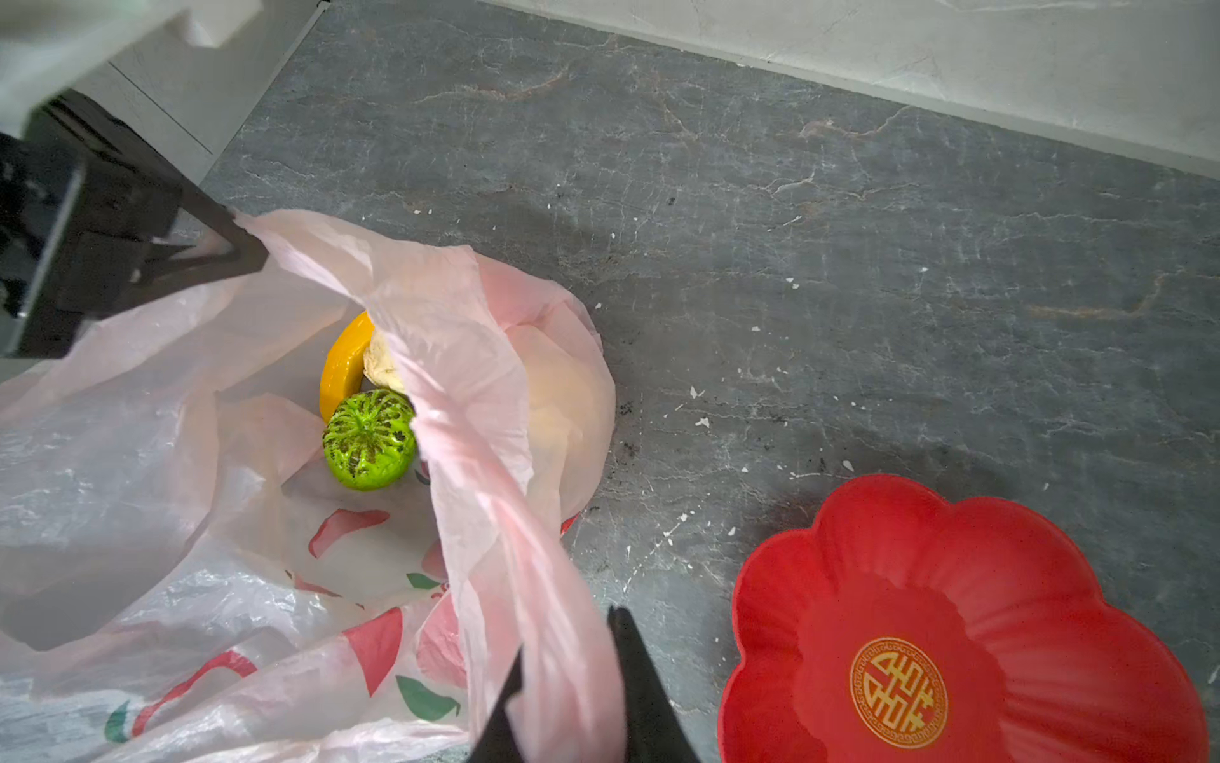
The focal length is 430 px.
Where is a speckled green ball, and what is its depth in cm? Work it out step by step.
Position in the image: (370, 449)
Endpoints: (361, 393), (379, 487)
Apparent size = sqrt((379 - 361)**2 + (487 - 393)**2) = 96 px
Actual size ~ 6.3 cm
Distance from the camera = focal length * actual size / apparent size = 430 * 6.3 / 96 = 28.2 cm
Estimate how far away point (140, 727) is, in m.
0.175
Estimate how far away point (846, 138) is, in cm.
40.8
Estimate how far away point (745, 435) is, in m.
0.344
